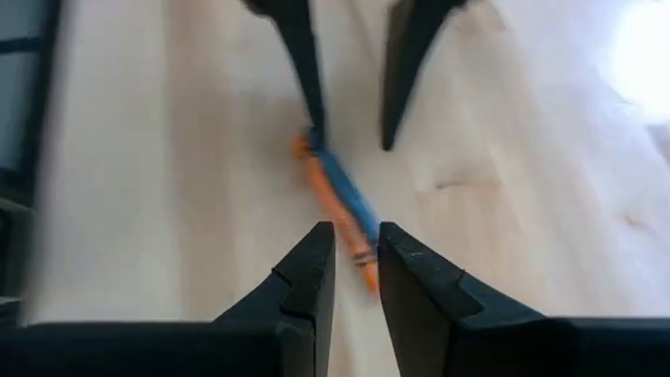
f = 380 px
nearer item, the crayons near (335,199) vs pixel (560,8): the crayons near (335,199)
depth difference (pixel (329,170) farther than pixel (307,60)): 3 cm
pixel (166,88) or pixel (153,313) nearer camera: pixel (153,313)
pixel (544,28) or pixel (21,271) farther away: pixel (544,28)
dist pixel (153,313) to the crayons near (335,199): 10 cm
estimated 3D distance, pixel (307,60) to pixel (544,28): 16 cm
true distance pixel (166,88) to pixel (21,271): 12 cm
